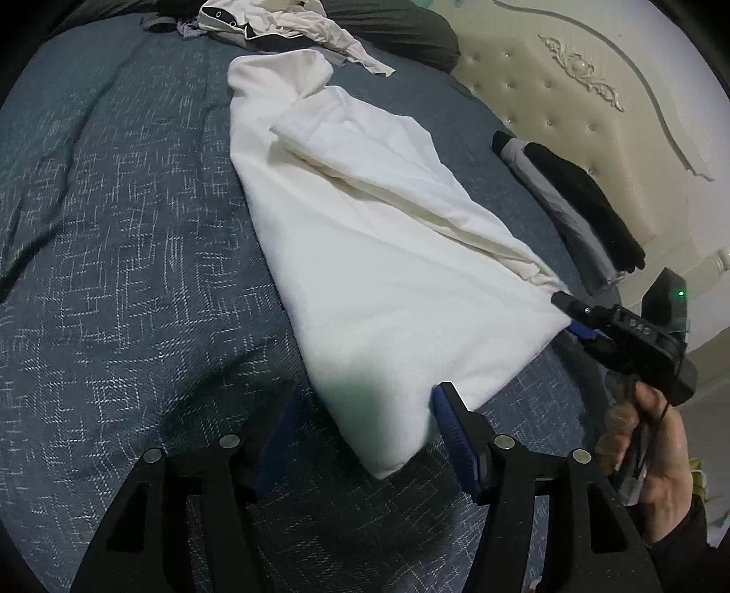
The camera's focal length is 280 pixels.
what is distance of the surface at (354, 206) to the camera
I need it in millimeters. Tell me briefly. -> Along the camera's viewing axis, the surface at (354, 206) is 167 mm out.
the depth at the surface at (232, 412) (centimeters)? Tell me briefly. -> Relative to the camera, the surface at (232, 412) sits at a depth of 10.8 cm.
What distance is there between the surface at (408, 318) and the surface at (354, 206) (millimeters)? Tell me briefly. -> The Euclidean distance from the surface at (408, 318) to the surface at (354, 206) measures 80 mm.
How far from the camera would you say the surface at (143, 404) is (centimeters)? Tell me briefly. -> From the viewpoint of this photo, the surface at (143, 404) is 8.8 cm away.
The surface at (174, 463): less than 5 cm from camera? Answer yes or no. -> No
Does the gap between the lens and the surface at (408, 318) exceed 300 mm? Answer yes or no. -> No
